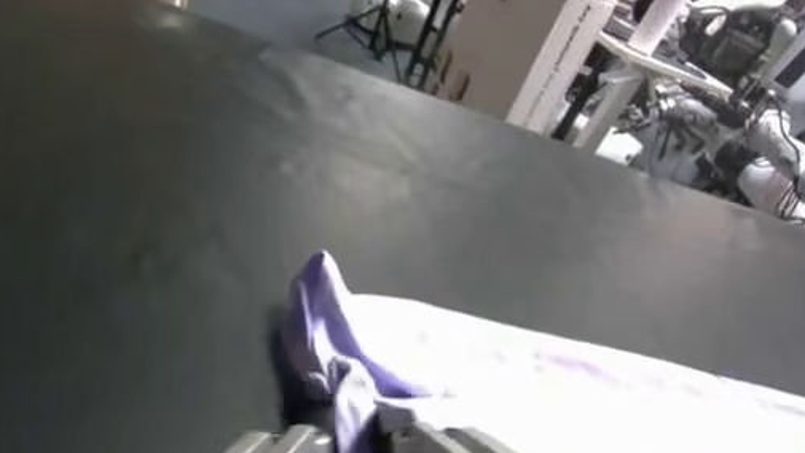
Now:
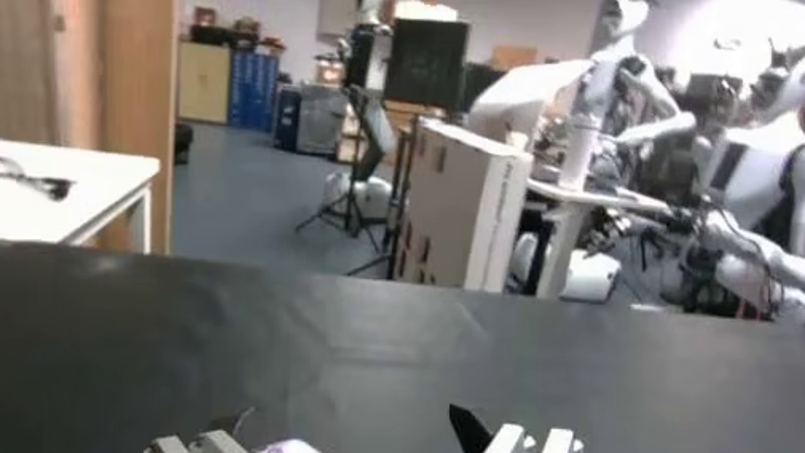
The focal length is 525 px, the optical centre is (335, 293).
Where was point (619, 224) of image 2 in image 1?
[662, 103]
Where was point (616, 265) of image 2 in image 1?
[637, 148]
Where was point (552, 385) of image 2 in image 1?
[620, 243]
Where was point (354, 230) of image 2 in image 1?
[379, 51]
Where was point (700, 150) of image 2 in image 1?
[781, 36]
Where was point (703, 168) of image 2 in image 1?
[775, 57]
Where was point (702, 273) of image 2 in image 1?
[724, 173]
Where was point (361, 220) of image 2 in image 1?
[388, 42]
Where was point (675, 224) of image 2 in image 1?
[727, 114]
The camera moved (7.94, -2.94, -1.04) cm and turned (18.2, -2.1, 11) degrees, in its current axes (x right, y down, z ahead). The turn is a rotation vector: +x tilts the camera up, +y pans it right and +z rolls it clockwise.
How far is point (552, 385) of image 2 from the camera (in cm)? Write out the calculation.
Match in image 1: (620, 243)
Lens distortion: small
Corrected for the turn = (620, 243) rotated by (-18.2, 2.1, -11) degrees = (648, 354)
Parallax in x = 648 - 552 = 96 px
Pixels from centre = 648 - 335 = 313 px
Depth = (focal length * move right - pixels from centre * move ahead) / parallax = (525 * 7.94 - 313 * (-1.04)) / 96 = (4168.5 - (-325.52)) / 96 = 4494.02 / 96 = 46.8 cm
